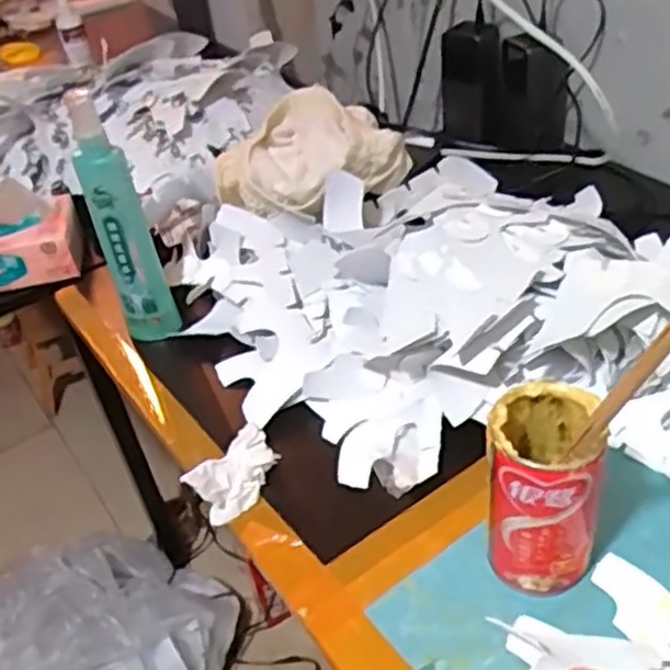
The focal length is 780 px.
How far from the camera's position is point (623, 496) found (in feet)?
1.746

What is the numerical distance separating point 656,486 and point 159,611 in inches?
35.48

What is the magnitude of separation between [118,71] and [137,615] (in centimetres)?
77.7

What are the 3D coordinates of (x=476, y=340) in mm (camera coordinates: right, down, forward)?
(100, 4, 544)

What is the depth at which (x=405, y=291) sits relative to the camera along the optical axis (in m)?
0.604

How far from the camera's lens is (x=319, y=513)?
1.820 ft

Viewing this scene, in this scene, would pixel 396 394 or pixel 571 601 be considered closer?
pixel 571 601

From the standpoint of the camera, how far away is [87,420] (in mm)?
1709

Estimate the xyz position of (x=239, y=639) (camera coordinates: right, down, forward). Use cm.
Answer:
(-15.4, 49.6, 126.9)

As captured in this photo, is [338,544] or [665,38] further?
[665,38]

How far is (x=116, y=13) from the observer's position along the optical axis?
4.408ft

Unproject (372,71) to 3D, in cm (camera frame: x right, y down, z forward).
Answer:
(5.3, -36.1, 108.7)

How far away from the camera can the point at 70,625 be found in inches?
45.29

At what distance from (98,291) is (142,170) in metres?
0.139

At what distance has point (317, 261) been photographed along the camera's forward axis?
699mm

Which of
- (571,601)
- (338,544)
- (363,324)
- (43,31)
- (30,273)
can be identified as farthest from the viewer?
(43,31)

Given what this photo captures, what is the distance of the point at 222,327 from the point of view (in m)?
0.719

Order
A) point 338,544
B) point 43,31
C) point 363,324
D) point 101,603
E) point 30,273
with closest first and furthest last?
point 338,544 < point 363,324 < point 30,273 < point 101,603 < point 43,31

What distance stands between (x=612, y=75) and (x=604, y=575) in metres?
0.563

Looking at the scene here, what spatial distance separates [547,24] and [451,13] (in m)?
0.131

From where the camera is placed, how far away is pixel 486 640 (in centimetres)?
45.1

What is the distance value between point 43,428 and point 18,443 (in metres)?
0.058

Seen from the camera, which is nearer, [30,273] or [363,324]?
[363,324]
